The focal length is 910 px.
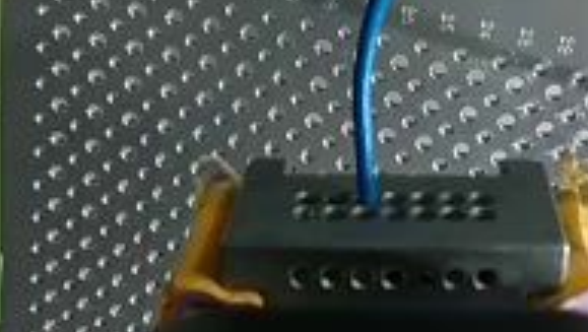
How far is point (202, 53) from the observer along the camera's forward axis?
487 mm

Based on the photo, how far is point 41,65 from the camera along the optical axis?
51.1cm

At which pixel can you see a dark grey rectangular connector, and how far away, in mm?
[385,223], 120 mm

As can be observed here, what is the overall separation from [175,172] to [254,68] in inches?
3.04

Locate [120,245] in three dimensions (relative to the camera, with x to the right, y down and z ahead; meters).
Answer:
(-0.099, 0.046, 0.540)

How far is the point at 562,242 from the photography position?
0.11 m

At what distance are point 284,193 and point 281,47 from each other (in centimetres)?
35.3

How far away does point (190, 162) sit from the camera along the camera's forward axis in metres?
0.51

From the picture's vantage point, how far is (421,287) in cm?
11.8

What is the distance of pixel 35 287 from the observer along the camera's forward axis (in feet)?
1.85

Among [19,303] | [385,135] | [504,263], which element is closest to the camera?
[504,263]

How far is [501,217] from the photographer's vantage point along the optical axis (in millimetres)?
119

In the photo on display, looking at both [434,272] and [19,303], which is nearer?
[434,272]

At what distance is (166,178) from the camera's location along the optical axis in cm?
51.7

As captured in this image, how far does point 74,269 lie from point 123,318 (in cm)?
4.0

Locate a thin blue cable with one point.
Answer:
[379, 10]

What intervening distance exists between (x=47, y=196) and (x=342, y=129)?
178 mm

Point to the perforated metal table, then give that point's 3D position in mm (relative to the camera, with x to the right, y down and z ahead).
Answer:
(479, 105), at (95, -31, 461)

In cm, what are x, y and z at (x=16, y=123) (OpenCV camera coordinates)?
(-15.3, -2.4, 52.7)

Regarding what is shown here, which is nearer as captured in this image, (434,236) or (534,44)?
(434,236)
